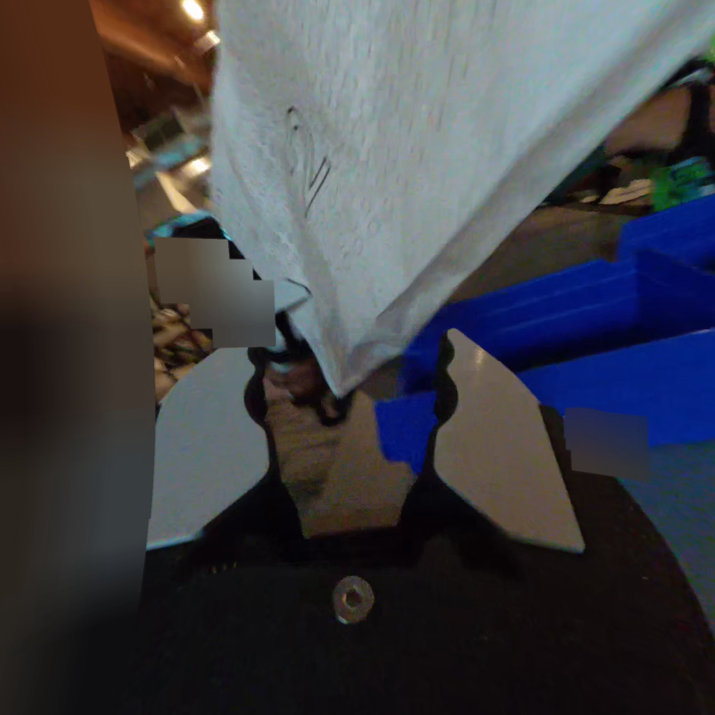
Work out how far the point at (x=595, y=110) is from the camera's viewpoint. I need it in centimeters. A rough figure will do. Close to 9 cm.
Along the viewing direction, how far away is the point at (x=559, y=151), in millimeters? Close to 101 mm.
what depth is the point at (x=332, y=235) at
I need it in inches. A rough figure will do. The point at (x=332, y=235) sits about 6 in away.
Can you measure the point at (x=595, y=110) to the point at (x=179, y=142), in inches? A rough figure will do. Roughly 219 in.
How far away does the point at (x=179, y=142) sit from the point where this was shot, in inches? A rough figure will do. Approximately 174 in.
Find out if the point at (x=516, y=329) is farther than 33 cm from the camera yes
